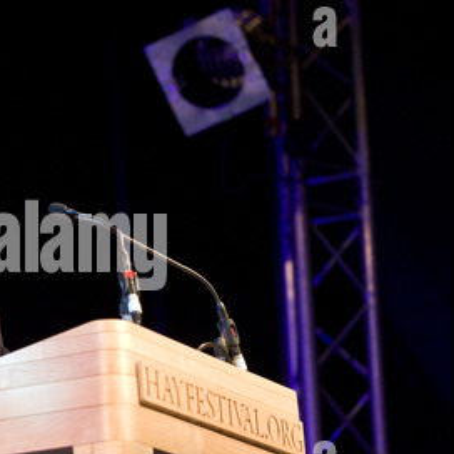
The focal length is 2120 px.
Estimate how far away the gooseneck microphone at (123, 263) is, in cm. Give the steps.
Edge pixels: (57, 202), (139, 324)
Real span across the line of sight ≈ 38.1 cm
Span in pixels = √((139 - 57)² + (324 - 202)²) = 147 px
Depth = focal length · real span / span in pixels = 2120 · 38.1 / 147 = 549.5 cm
